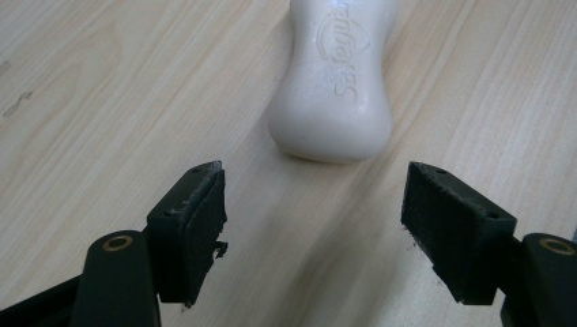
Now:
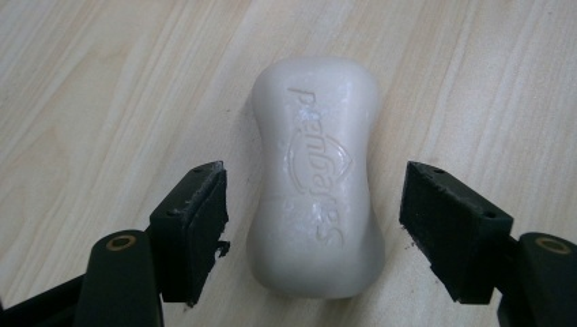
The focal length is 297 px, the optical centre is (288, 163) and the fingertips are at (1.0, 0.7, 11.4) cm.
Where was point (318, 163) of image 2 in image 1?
[342, 40]
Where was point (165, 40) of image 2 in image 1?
out of view
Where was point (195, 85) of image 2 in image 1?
[239, 2]
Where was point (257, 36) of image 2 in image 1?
out of view
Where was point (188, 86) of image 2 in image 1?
[233, 2]
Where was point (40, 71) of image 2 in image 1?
out of view
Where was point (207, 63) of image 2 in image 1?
out of view
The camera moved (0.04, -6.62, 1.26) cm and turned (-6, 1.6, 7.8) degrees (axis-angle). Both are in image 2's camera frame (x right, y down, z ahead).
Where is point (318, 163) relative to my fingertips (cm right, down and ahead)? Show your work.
Match in image 1: (342, 40)
Lens distortion: small
With the camera's turn undone = (342, 40) rotated by (6, -1.6, -7.8) degrees = (316, -4)
Disparity in y = -4 - 163 = -167 px
Pixels from centre = -4 - 163 = -167 px
Depth = (focal length × move down - pixels from centre × move ahead) / disparity = (297 × (-6.62) - (-167) × 1.26) / (-167) = (-1966.14 - (-210.42)) / (-167) = -1755.72 / (-167) = 10.5 cm
Right of the camera = (x - centre x) × depth / focal length = (318 - 288) × 10.5 / 297 = 1.1 cm
Down from the camera = (y - centre y) × depth / focal length = (163 - 163) × 10.5 / 297 = 0.0 cm
Offset = (right, down, depth) - fingertips = (1.1, 0.0, 10.5) - (1.0, 0.7, 11.4) = (0.1, -0.7, -0.9) cm
Between the fingers? yes
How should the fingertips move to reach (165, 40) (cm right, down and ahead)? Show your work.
Match in image 1: out of view, so can't triangulate
Depth ≈ 15.2 cm
Right of the camera = (x - centre x) × depth / focal length = (165 - 288) × 15.2 / 297 = -6.3 cm
Down from the camera = (y - centre y) × depth / focal length = (40 - 163) × 15.2 / 297 = -6.3 cm
Offset = (right, down, depth) - fingertips = (-6.3, -6.3, 15.2) - (1.0, 0.7, 11.4) = (-7.3, -7.0, 3.8) cm
Between the fingers? no
